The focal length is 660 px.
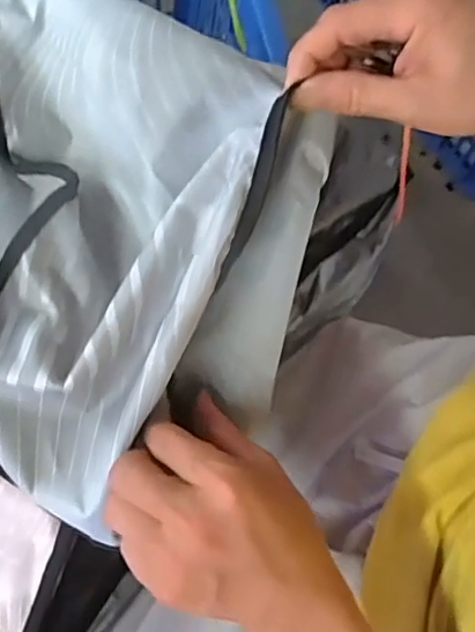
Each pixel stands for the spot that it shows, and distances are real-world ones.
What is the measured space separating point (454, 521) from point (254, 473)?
0.563ft

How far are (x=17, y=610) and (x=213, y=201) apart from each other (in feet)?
0.960

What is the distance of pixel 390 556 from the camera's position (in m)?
0.466

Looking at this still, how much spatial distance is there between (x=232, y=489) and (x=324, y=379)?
212 mm

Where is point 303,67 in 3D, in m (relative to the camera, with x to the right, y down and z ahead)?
(0.033, -0.138, 0.378)

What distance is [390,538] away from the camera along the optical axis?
471 mm

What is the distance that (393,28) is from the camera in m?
0.358

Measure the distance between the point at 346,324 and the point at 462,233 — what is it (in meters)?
0.904

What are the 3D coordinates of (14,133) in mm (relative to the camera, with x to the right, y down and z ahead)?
(-149, -122, 419)

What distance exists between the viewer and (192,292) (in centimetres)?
36.1

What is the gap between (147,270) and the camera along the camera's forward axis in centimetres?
36.7

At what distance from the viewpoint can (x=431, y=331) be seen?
1410mm

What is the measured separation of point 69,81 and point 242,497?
28.5 cm

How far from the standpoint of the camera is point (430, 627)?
17.28 inches

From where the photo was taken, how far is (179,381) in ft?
1.414

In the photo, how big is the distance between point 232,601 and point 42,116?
32.5 cm

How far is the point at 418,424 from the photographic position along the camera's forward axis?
531 millimetres

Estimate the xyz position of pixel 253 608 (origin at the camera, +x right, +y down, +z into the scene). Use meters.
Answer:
(0.006, 0.156, 0.357)
